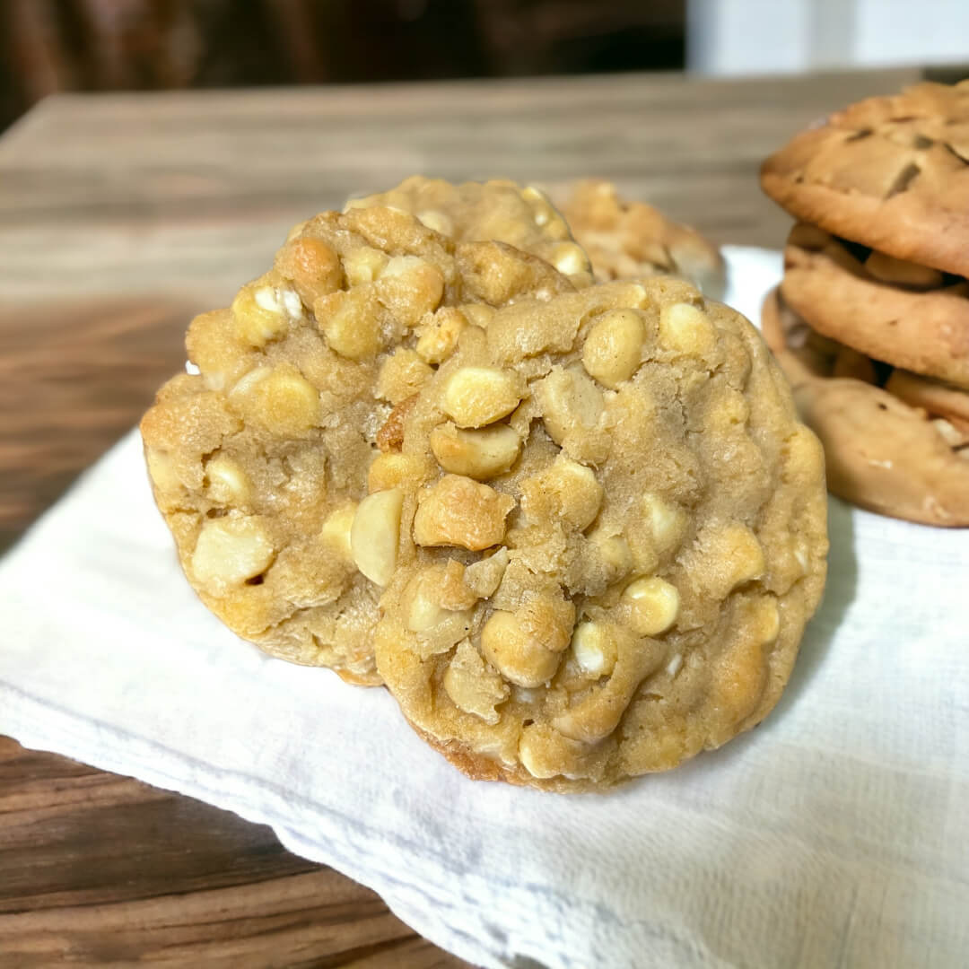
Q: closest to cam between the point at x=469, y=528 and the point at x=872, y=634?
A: The point at x=469, y=528 is nearer.
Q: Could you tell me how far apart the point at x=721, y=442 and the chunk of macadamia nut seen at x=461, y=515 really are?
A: Best guess: 54 millimeters.
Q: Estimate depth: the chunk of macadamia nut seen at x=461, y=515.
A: Roughly 244 millimeters from the viewpoint.
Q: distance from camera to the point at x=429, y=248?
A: Maybe 273 millimeters.
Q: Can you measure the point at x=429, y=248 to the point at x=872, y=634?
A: They're about 117 millimeters apart.
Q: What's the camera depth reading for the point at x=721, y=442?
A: 268 millimeters.
